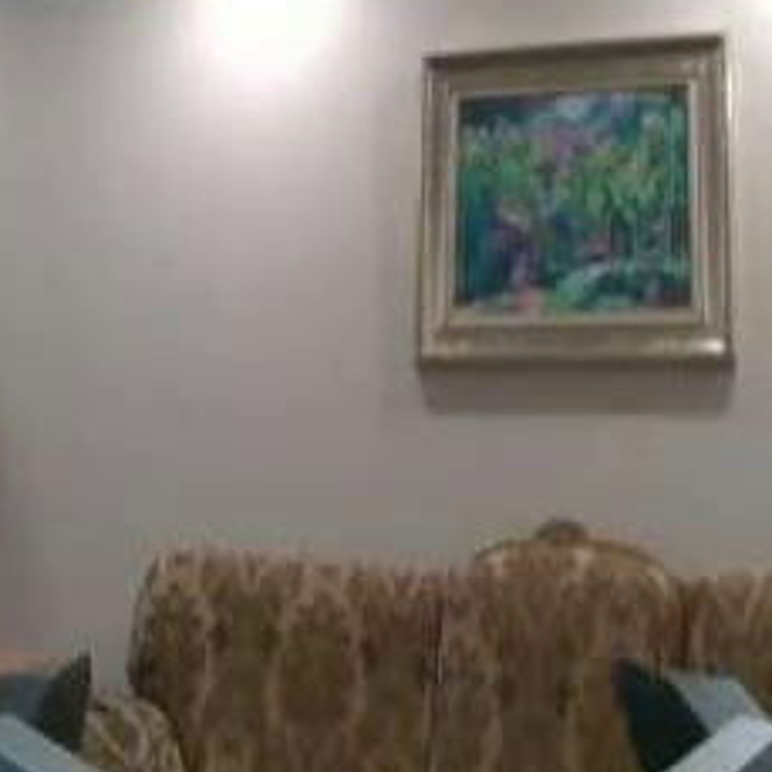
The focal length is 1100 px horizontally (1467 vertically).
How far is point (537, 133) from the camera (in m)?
2.833
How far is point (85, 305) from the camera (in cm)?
311.3
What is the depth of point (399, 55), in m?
2.995
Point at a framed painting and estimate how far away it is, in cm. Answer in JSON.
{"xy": [574, 163], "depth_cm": 278.9}
